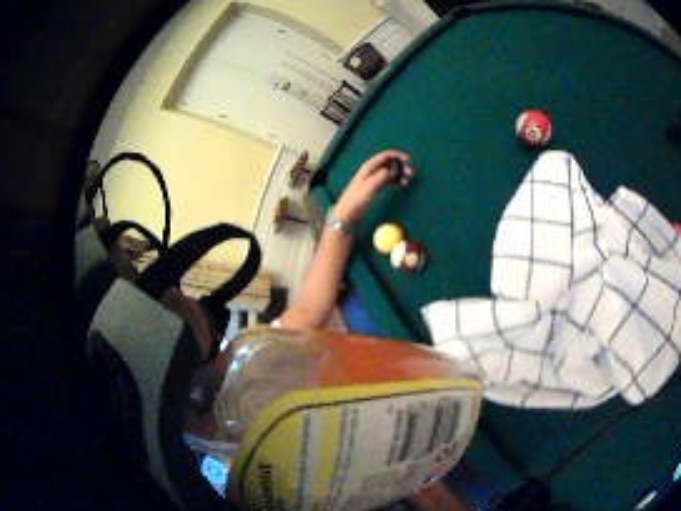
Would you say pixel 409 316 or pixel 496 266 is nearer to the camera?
pixel 496 266

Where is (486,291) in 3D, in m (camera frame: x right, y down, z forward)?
(0.205, 0.055, 0.216)

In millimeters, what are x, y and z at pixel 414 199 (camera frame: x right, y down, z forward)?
(159, -124, 383)

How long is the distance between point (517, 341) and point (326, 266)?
38.1 centimetres

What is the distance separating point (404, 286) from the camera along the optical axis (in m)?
0.36

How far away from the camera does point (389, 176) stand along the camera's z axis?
0.36 meters

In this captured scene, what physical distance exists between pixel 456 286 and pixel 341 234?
0.26 metres

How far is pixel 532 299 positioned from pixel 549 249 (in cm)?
6.5

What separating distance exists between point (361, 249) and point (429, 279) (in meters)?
0.23

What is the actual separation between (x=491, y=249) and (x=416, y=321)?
0.18 m

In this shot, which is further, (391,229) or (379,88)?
(379,88)

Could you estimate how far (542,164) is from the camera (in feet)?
0.45

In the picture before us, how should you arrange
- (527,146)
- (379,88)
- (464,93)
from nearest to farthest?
(527,146), (464,93), (379,88)

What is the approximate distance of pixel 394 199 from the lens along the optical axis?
17.45 inches

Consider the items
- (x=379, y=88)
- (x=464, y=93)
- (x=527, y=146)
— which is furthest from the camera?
(x=379, y=88)

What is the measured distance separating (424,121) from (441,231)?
1.054 feet

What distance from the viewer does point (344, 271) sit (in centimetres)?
46.2

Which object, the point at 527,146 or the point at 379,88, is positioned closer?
the point at 527,146

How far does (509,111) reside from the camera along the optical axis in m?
0.19

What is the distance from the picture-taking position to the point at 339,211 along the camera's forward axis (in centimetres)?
41.4

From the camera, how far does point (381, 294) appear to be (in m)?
0.37

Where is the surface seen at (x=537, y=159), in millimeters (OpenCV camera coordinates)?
(276, -142, 155)

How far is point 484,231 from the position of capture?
0.23 meters
